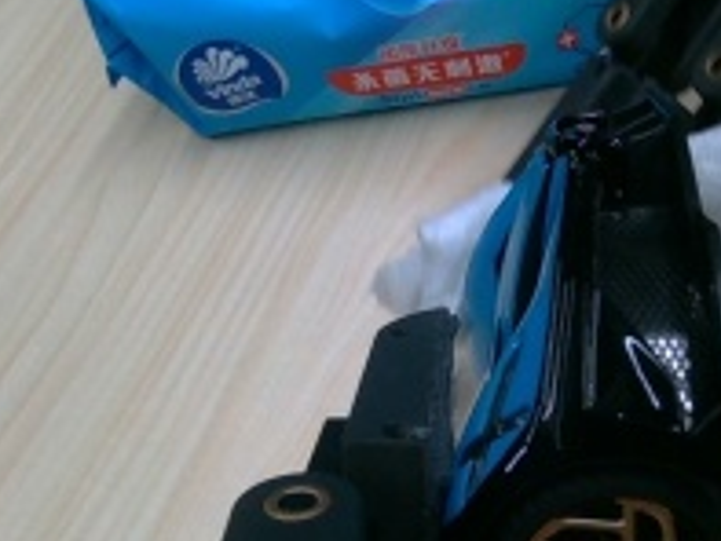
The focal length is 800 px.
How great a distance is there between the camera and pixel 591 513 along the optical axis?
2.64 inches

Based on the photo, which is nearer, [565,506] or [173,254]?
[565,506]

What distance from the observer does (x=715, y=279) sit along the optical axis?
0.240 ft

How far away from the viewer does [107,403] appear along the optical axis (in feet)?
0.81

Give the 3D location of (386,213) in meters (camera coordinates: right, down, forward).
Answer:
(0.009, -0.018, 0.253)

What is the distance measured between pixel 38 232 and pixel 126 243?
0.04m

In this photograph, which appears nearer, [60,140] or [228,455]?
[228,455]

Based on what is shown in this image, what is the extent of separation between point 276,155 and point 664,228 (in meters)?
0.21

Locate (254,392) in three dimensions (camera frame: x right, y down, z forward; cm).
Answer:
(-2.9, 3.5, 23.3)

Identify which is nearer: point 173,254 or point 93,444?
point 93,444

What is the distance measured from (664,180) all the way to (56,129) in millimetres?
286

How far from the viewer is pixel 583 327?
0.244ft

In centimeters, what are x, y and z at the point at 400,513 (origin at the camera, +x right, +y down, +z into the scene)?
(0.4, 2.2, 7.1)

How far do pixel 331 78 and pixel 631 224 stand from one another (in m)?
0.18

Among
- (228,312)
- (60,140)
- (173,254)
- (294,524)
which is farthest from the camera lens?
(60,140)

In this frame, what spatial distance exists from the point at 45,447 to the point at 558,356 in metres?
0.21

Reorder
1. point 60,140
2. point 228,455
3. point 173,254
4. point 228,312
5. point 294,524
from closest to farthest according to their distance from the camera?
point 294,524
point 228,455
point 228,312
point 173,254
point 60,140

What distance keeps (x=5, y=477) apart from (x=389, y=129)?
15.8 cm

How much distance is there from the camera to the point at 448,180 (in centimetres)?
25.2

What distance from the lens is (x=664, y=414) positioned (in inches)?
2.64

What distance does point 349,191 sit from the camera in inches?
10.33

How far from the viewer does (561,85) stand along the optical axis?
10.09 inches

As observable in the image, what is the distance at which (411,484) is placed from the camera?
70 millimetres
